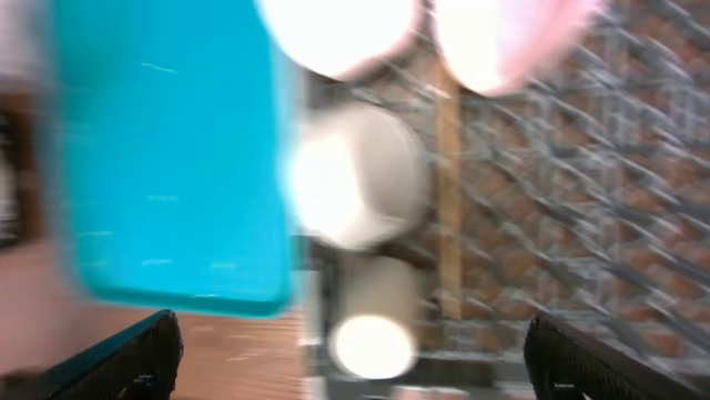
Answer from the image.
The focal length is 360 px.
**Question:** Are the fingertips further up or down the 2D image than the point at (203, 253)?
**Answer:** down

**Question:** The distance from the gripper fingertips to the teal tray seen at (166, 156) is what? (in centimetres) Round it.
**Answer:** 38

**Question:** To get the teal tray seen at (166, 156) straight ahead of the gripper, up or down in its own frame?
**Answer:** down

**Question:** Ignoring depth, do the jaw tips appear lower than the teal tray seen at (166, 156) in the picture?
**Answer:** yes

